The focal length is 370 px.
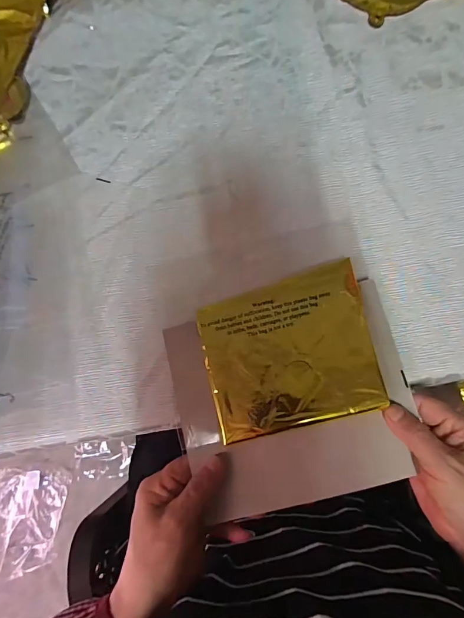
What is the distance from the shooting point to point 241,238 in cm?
35.0

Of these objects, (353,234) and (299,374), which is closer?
(299,374)

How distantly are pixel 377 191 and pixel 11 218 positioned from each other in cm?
35.6

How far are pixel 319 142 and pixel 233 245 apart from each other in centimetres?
13.8

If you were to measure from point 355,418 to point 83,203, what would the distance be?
325 millimetres

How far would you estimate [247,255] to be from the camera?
345 millimetres

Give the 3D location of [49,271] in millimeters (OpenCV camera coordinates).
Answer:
(-173, -35, 350)

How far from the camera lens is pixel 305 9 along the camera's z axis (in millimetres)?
391

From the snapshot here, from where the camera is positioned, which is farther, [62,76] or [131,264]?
[62,76]

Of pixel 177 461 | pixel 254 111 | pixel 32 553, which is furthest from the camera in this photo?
pixel 32 553

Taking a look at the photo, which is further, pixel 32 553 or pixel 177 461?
pixel 32 553

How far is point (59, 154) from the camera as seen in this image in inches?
14.77

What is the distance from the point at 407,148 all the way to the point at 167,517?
0.396 metres

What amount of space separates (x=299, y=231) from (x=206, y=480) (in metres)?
0.235

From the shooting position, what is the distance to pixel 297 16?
392mm

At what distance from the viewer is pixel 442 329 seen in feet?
1.058

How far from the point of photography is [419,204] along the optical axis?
0.354m

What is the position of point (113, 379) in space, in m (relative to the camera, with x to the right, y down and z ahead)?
(-0.105, 0.063, 0.322)

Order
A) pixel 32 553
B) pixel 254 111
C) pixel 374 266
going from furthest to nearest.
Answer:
pixel 32 553
pixel 254 111
pixel 374 266

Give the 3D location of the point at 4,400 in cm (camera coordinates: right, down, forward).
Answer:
(-19.7, 8.0, 31.8)

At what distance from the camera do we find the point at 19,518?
97.0 centimetres

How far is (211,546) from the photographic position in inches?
12.54

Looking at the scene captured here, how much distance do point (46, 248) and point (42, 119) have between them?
0.136 meters
